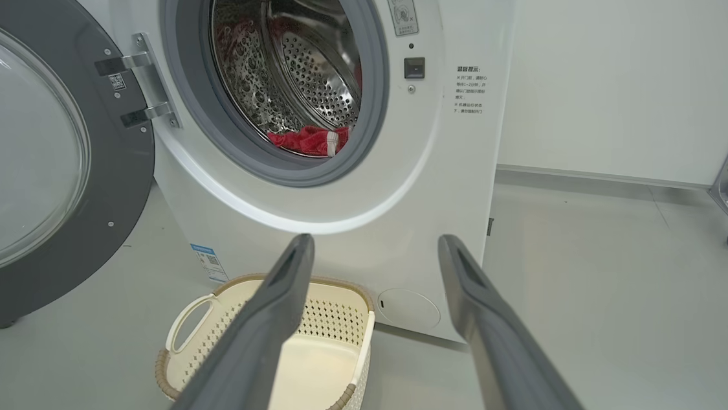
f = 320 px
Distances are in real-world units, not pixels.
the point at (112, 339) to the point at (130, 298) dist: 125 millimeters.
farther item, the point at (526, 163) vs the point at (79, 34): The point at (526, 163).
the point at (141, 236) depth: 987 millimeters.
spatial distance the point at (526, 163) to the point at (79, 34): 1000 millimeters.
